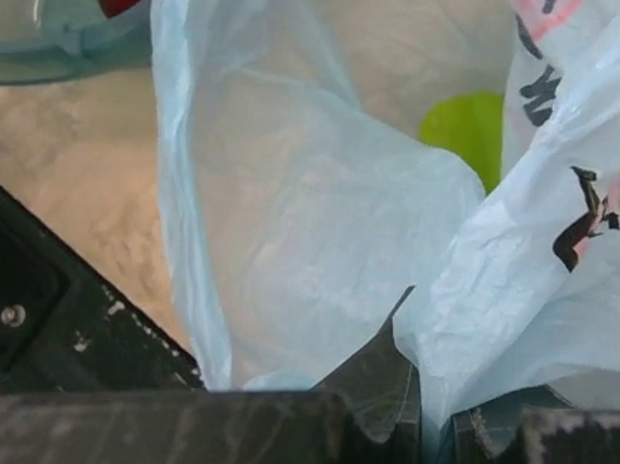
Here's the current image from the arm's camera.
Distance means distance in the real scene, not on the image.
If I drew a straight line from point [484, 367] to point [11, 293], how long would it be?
about 0.422 m
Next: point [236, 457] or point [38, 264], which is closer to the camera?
point [236, 457]
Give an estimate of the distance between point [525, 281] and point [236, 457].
about 0.066 m
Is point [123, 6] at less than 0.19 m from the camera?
no
